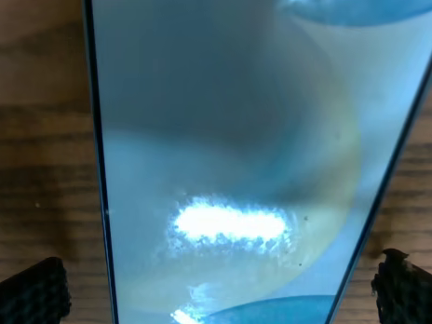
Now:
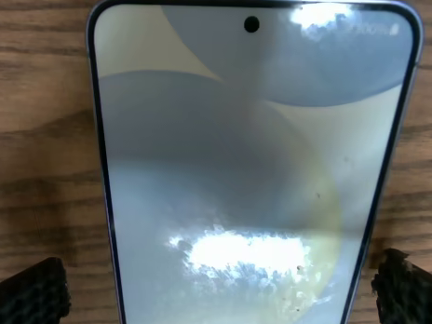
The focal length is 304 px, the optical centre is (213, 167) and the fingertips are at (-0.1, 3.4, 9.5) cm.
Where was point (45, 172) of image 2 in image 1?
[24, 100]
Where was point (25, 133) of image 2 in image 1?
out of view
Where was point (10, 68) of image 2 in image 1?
out of view
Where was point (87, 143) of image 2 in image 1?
[75, 65]
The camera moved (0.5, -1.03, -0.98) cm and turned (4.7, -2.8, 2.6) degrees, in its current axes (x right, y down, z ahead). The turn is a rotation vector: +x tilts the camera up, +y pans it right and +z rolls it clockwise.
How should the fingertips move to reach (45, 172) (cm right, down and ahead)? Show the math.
Same point in image 1: (24, 100)
Lens distortion: small
Without the rotation = (24, 100) rotated by (-4.7, 2.8, -2.6) degrees = (44, 135)
Parallax in y = 135 - 172 = -37 px
Pixels from centre = 135 - 167 = -32 px
Depth = (focal length × move down - pixels from centre × move ahead) / parallax = (304 × (-1.03) - (-32) × (-0.98)) / (-37) = (-313.12 - 31.36) / (-37) = -344.48 / (-37) = 9.3 cm
Right of the camera = (x - centre x) × depth / focal length = (45 - 213) × 9.3 / 304 = -5.1 cm
Down from the camera = (y - centre y) × depth / focal length = (172 - 167) × 9.3 / 304 = 0.2 cm
Offset = (right, down, depth) - fingertips = (-5.1, 0.2, 9.3) - (-0.1, 3.4, 9.5) = (-5.0, -3.2, -0.2) cm
Between the fingers? no
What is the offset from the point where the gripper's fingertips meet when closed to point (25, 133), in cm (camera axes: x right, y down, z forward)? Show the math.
Same point in image 1: out of view, so can't triangulate
Depth ≈ 8.6 cm
Right of the camera = (x - centre x) × depth / focal length = (25 - 213) × 8.6 / 304 = -5.3 cm
Down from the camera = (y - centre y) × depth / focal length = (133 - 167) × 8.6 / 304 = -1.0 cm
Offset = (right, down, depth) - fingertips = (-5.3, -1.0, 8.6) - (-0.1, 3.4, 9.5) = (-5.2, -4.4, -0.9) cm
Between the fingers? no
